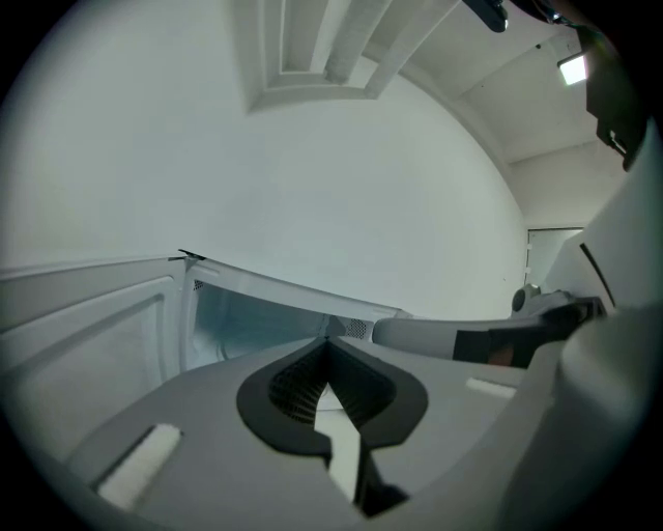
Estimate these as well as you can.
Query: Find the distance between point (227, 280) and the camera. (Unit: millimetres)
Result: 177 millimetres
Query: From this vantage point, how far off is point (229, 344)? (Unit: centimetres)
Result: 30.0 centimetres
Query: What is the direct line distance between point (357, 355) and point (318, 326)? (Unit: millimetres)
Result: 438 millimetres
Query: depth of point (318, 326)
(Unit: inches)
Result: 19.1 inches
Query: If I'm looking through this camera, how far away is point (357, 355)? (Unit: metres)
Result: 0.079 metres
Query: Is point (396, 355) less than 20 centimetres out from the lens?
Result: Yes
